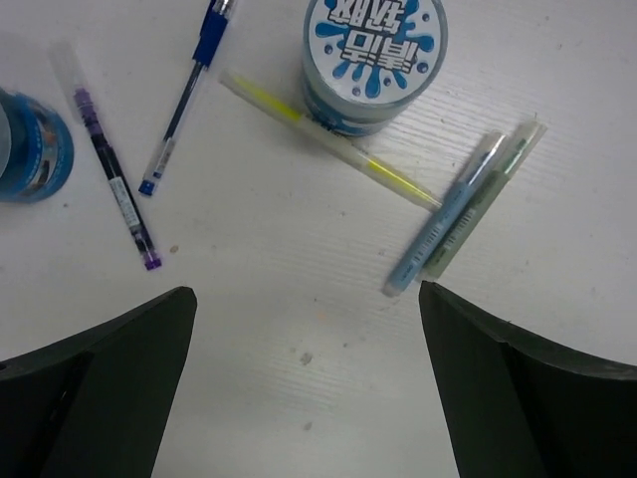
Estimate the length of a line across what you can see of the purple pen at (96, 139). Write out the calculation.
Physical size ≈ 14.3 cm
Edges: (57, 43), (151, 269)
Apparent size = √((151 − 57)² + (269 − 43)²) = 245 px
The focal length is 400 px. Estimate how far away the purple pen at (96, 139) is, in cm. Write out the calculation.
Depth = focal length × physical size / apparent size = 400 × 14.3 / 245 = 23.3 cm
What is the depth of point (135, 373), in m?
0.10
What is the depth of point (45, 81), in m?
0.23
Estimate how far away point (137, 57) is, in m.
0.23
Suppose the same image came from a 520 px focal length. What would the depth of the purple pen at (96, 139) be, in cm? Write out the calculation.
Depth = focal length × physical size / apparent size = 520 × 14.3 / 245 = 30.4 cm
